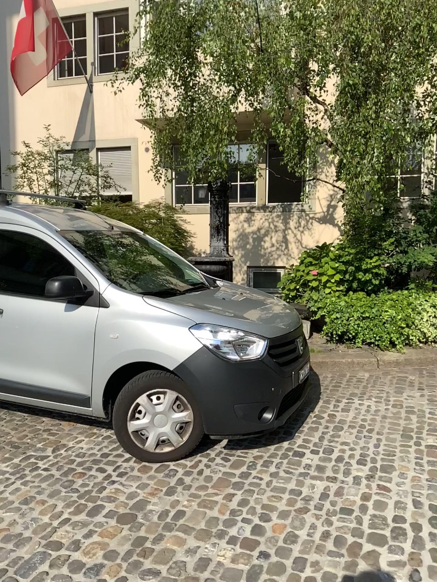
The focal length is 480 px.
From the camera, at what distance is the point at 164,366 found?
10.1ft

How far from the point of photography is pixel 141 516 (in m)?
2.55

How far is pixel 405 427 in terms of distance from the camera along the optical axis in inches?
143

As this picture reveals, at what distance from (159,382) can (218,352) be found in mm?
464

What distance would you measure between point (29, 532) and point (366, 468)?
1.96m

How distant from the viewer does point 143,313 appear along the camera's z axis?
3.18m

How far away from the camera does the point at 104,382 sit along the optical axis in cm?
317

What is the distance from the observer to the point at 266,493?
275 centimetres

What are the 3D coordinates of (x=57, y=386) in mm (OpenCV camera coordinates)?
(-1151, 689, 3426)

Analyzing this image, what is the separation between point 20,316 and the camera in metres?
3.46

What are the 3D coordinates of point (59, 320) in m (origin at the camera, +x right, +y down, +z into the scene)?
(-1.11, 0.22, 3.35)

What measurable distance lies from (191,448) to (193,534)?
82 cm

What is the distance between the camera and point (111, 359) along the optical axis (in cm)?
317

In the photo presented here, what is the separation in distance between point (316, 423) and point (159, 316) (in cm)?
152

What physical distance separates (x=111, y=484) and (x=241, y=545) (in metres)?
0.93

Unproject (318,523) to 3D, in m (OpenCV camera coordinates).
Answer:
(0.50, 1.19, 2.46)

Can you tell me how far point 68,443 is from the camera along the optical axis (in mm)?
3406

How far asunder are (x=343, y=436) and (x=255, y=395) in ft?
2.98
